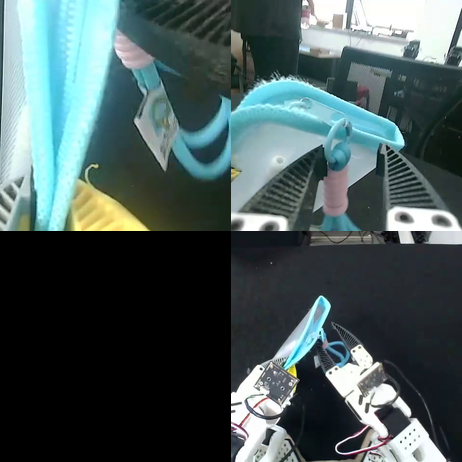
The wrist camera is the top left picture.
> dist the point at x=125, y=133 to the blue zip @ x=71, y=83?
~0.185 meters.
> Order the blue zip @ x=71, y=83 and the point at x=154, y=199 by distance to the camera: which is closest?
The blue zip @ x=71, y=83.
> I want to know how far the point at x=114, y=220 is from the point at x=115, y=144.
~0.189 meters.
